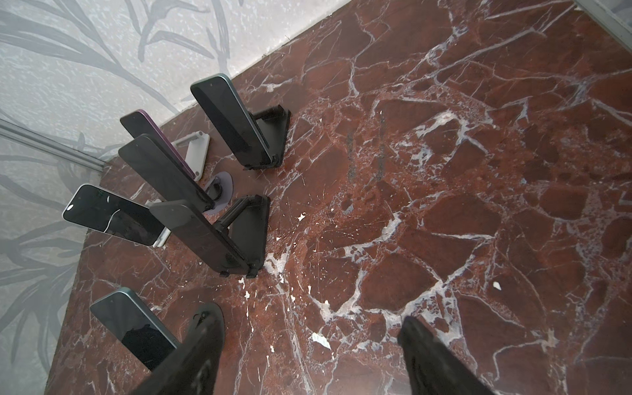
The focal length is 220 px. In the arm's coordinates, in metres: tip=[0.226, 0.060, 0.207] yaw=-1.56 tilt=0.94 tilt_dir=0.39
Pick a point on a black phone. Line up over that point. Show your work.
Black phone: at (214, 91)
Where the gripper would land: (383, 305)
Error right in the picture ≈ -0.172 m
Error up in the picture ≈ 0.259 m
Picture right, in the arm's axes = (cos(yaw), sin(yaw)) = (cos(-1.56), sin(-1.56)) = (0.011, -1.000)
Picture up, in the arm's axes = (-sin(yaw), cos(yaw)) = (1.000, 0.011)
Move = error right * picture right + error up * picture up = -0.172 * (0.011, -1.000) + 0.259 * (1.000, 0.011) = (0.257, 0.175) m
New position = tip + move = (0.226, 0.060) + (0.257, 0.175) = (0.483, 0.235) m
Distance to move = sqrt(0.257^2 + 0.175^2) = 0.311 m
Lined up before moving (within 0.02 m)? 0.311 >= 0.02, so no
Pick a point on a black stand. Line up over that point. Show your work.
Black stand: at (227, 243)
Where the gripper would land: (383, 305)
Error right in the picture ≈ -0.181 m
Error up in the picture ≈ 0.073 m
Picture right, in the arm's axes = (cos(yaw), sin(yaw)) = (cos(-1.56), sin(-1.56)) = (0.011, -1.000)
Picture up, in the arm's axes = (-sin(yaw), cos(yaw)) = (1.000, 0.011)
Move = error right * picture right + error up * picture up = -0.181 * (0.011, -1.000) + 0.073 * (1.000, 0.011) = (0.071, 0.182) m
New position = tip + move = (0.226, 0.060) + (0.071, 0.182) = (0.297, 0.242) m
Distance to move = sqrt(0.071^2 + 0.182^2) = 0.195 m
Lined up before moving (within 0.02 m)? 0.195 >= 0.02, so no
